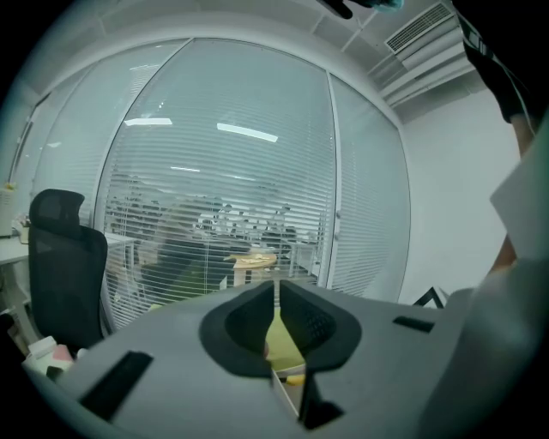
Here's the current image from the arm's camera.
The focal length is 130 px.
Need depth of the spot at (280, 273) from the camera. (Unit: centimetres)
51.1
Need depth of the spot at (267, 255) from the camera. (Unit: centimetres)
49.2
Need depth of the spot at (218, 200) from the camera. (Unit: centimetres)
43.6
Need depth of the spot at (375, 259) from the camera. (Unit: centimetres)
69.9
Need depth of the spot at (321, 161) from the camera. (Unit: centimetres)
56.8
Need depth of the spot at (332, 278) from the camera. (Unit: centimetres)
56.7
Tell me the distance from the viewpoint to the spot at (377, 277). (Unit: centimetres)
71.7
